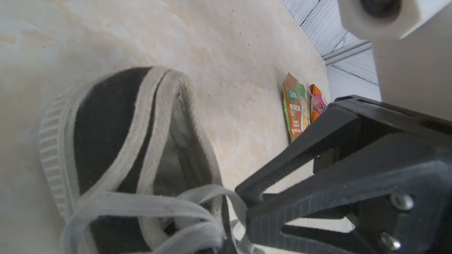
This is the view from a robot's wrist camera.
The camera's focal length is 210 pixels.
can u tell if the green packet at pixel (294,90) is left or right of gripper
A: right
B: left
A
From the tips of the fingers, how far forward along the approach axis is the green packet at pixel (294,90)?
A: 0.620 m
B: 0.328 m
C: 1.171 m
B
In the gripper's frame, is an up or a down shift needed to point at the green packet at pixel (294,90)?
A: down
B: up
A
